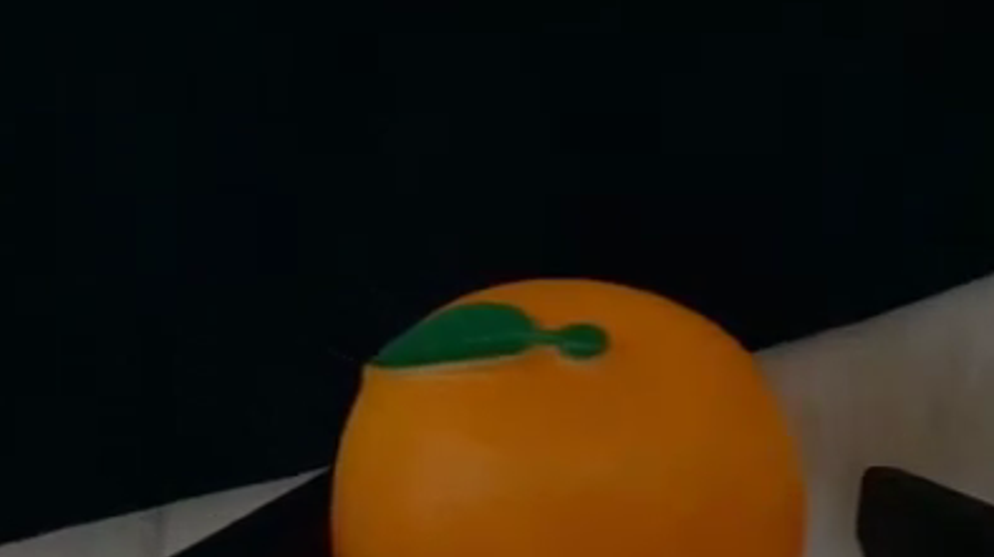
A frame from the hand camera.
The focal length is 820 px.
I'm trying to aim at the orange ball — tell me the sideways and up/down shift.
=> The lateral and vertical move bringing the gripper in line with the orange ball is 0.7 cm left and 1.8 cm up.
